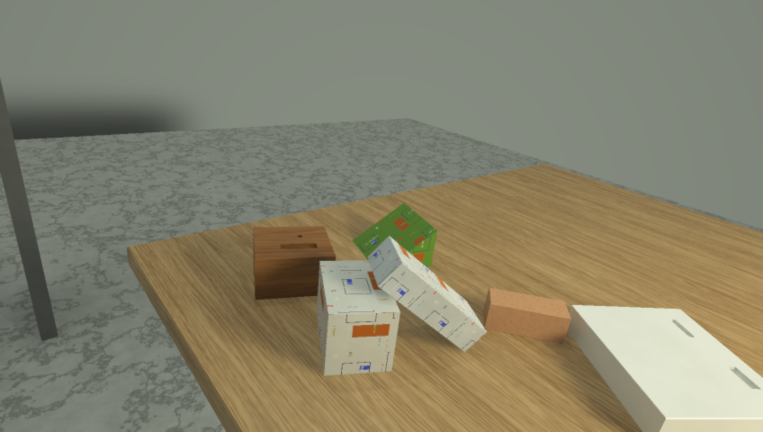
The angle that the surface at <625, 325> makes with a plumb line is 90°.
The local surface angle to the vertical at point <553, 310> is 89°.
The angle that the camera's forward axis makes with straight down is 67°.
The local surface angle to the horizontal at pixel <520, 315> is 90°.
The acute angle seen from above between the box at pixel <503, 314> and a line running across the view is 10°.
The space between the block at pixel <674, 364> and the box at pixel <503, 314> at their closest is 0.9 centimeters.
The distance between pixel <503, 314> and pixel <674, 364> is 16.9 centimeters.
